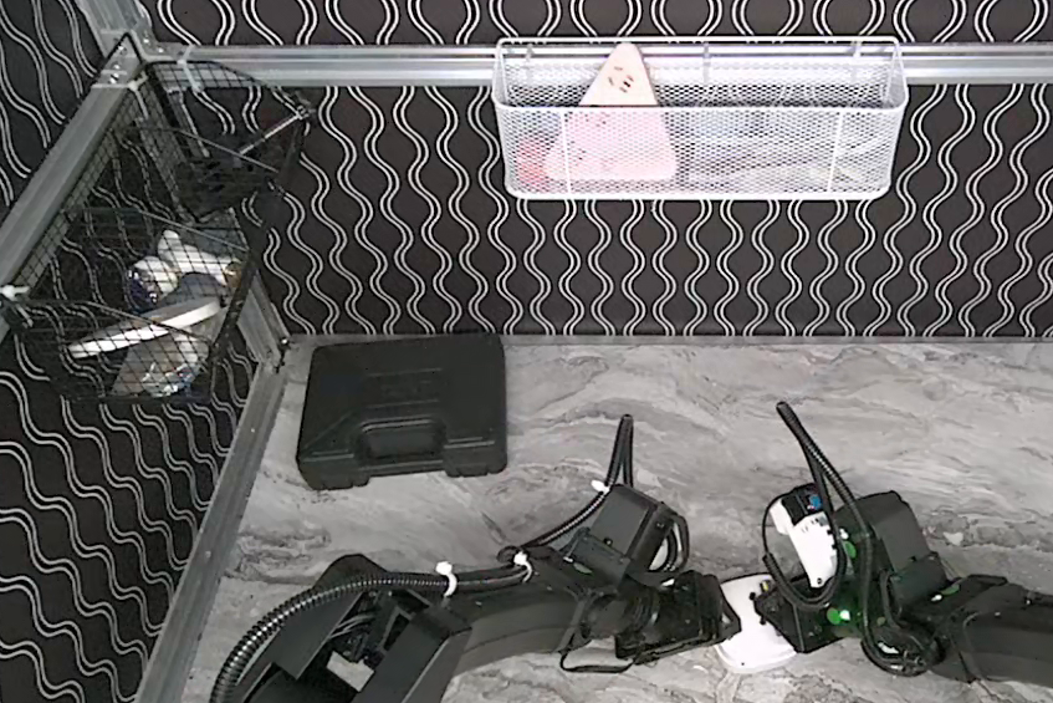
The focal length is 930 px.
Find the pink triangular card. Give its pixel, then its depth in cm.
(617, 133), 88.2 cm
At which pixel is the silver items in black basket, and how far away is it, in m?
(172, 294), 0.877 m
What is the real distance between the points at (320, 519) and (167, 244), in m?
0.33
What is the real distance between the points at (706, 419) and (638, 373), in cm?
11.6
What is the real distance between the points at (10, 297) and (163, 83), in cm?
33.7
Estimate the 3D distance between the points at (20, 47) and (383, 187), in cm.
37.4
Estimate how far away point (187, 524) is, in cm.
108.6
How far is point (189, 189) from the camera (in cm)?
93.3
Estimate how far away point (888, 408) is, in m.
1.18
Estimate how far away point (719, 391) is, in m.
1.18
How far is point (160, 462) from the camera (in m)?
1.02
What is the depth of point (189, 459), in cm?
108.3
